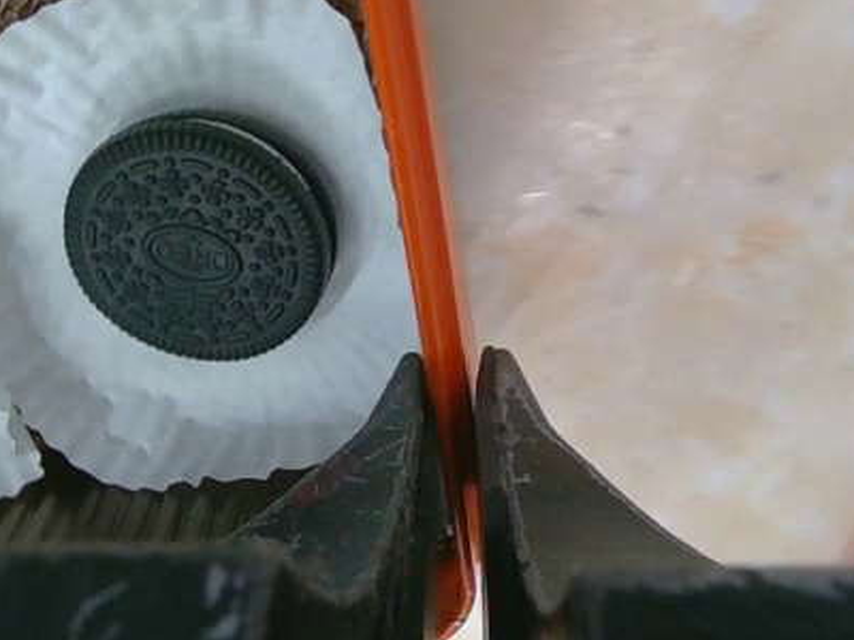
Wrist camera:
I'm curious how wide the black cookie at (203, 233) is. (Unit: m) Roughly is fine. Leave out the unit.

0.05

Guess how far the black cookie at (203, 233) is from the lens. (Unit: m) Roughly is fine. Leave out the unit.

0.16

